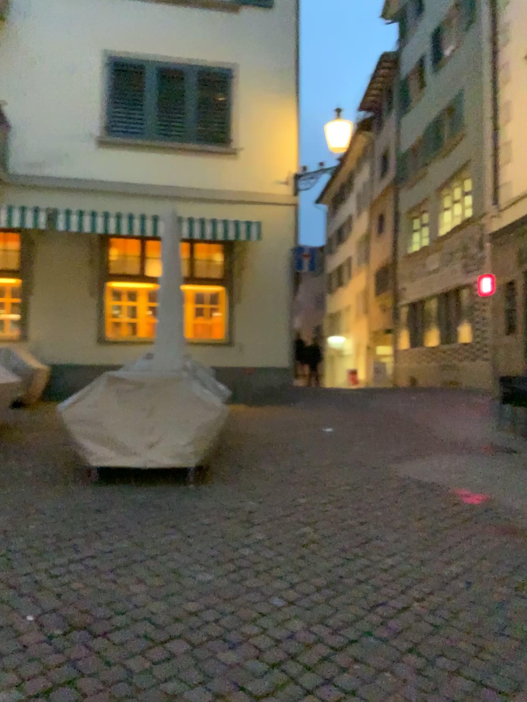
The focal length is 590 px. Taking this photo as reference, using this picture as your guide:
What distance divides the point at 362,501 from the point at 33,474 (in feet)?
8.70

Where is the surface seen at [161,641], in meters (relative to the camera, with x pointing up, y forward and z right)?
(-1.28, 2.53, -0.43)

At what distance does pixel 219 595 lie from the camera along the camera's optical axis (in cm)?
298

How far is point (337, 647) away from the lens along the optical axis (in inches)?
101

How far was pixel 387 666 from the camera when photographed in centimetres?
243

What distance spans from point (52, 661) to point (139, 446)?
99.4 inches

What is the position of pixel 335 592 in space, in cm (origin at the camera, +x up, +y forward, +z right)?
(-130, 308, 38)

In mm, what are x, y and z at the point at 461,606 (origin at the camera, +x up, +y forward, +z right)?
(-1341, 3004, 1014)

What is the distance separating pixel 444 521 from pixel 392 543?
0.75 m

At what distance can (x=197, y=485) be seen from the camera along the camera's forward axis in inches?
192

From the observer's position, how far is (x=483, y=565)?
357cm

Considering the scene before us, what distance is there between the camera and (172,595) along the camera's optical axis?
2.95m

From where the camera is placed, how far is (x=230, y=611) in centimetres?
283

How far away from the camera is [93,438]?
4.77 m

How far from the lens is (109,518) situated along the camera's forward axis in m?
3.98
